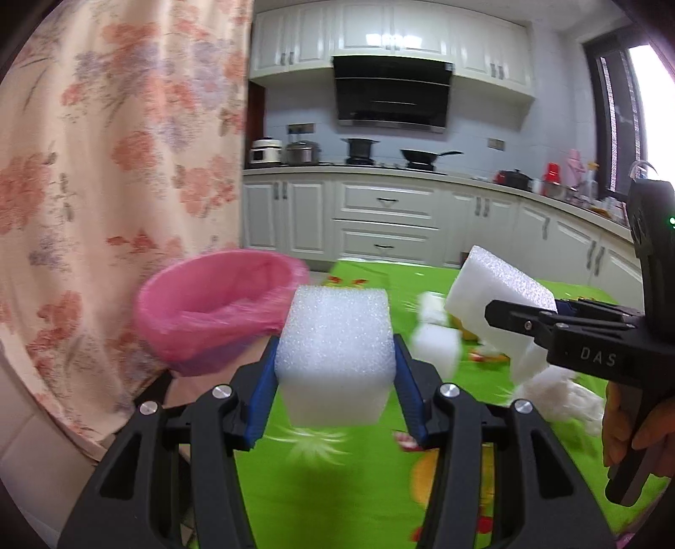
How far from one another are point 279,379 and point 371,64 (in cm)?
211.6

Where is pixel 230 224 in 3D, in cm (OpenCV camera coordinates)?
(-27.6, -14.2, 63.6)

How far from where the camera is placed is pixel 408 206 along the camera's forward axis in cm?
164.7

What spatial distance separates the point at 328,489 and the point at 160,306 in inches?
13.23

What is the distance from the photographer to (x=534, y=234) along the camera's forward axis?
1.240m

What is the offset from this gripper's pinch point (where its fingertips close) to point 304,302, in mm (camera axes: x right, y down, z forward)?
(-16, -23, 4)

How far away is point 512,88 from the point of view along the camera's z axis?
1.234 m

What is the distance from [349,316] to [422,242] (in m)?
1.726

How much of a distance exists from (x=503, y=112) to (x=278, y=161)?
2.032 metres

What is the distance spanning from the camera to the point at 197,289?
1.359 ft

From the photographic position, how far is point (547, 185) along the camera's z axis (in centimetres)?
103.2

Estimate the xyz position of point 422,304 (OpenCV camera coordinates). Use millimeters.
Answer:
(132, 40, 380)

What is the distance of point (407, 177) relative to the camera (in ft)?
5.156

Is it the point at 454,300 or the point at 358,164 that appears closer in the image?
the point at 454,300

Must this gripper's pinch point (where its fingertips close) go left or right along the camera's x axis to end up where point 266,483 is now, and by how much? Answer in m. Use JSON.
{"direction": "left", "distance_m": 0.058}

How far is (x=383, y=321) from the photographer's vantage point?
0.125 metres

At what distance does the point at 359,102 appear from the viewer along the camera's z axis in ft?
5.654

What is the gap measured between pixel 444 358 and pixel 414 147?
213.6 centimetres

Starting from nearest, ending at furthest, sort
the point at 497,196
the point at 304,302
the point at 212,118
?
the point at 304,302 → the point at 212,118 → the point at 497,196

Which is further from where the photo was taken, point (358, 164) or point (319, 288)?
point (358, 164)

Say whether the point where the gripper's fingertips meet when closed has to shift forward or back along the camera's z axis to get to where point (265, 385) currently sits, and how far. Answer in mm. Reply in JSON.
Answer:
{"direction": "back", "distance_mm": 43}

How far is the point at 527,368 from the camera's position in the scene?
142mm

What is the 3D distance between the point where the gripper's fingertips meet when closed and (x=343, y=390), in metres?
0.026

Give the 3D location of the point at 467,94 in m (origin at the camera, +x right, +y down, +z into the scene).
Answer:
(1.128, -1.577, 1.609)

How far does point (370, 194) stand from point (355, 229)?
0.270 metres

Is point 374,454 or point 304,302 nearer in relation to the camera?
point 304,302

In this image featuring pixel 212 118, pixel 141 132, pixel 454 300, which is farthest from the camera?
pixel 212 118
